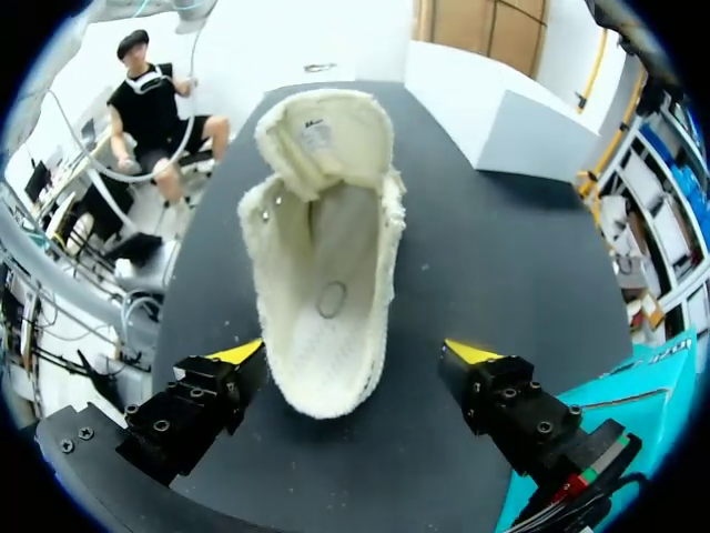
which one closer to camera, the surface at x=286, y=270 or the shoe at x=322, y=288? surface at x=286, y=270
Could you estimate how far the surface at x=430, y=102 is from the camera? Use metres. Digits only. 0.384
I want to know how far the surface at x=175, y=264 is from the shoe at x=322, y=288. Use metres. Digits only. 0.187
Is the surface at x=335, y=171 nearer the camera than the surface at x=175, y=264 is? Write 1 for yes and 0 for no. 1
Given the surface at x=467, y=101 and the surface at x=404, y=262, return the one closer to the camera. surface at x=404, y=262
Length of the straight line joining the surface at x=335, y=171 and the surface at x=404, y=262? Use metres. Digits only. 0.106
Compute the depth of the surface at x=505, y=181 in camera coordinates. Use metres. Digits only. 0.295
